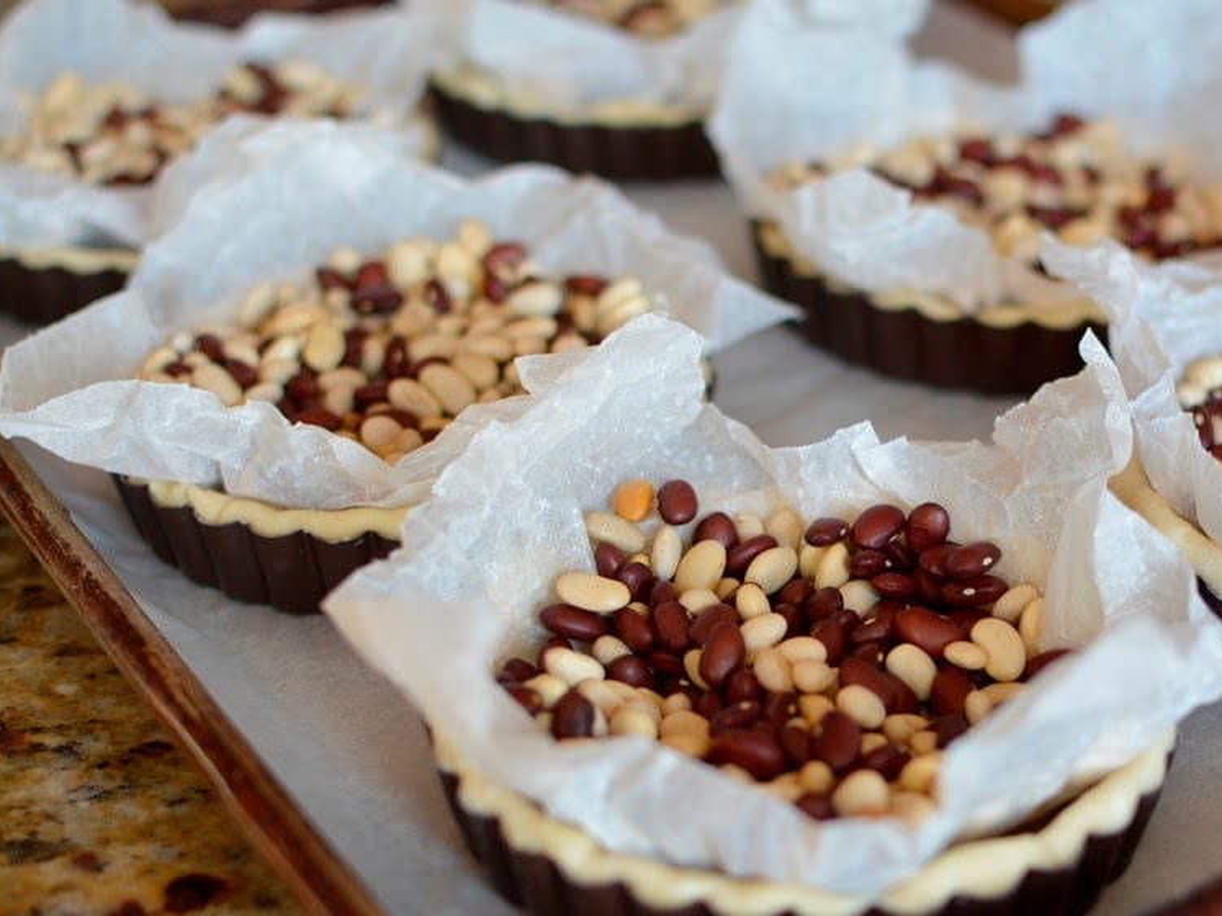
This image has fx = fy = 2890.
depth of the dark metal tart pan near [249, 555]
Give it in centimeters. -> Approximately 53.0 cm
